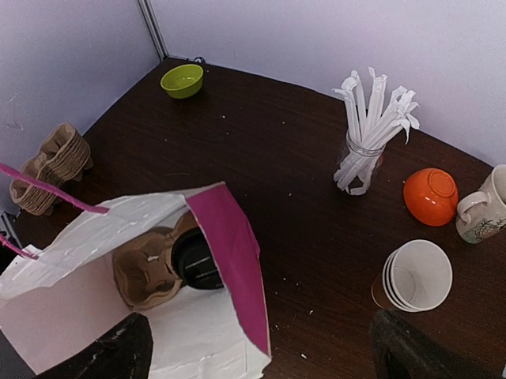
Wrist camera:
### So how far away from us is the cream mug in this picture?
Roughly 31.5 cm.

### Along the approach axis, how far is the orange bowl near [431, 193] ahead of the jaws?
Something like 29.6 cm.

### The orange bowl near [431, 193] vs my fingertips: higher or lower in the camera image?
The orange bowl near [431, 193] is higher in the camera image.

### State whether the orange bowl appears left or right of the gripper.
I'm going with right.

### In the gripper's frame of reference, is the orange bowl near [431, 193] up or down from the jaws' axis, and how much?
Go 7.8 cm down.

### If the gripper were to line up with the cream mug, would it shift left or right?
Right for the cream mug.

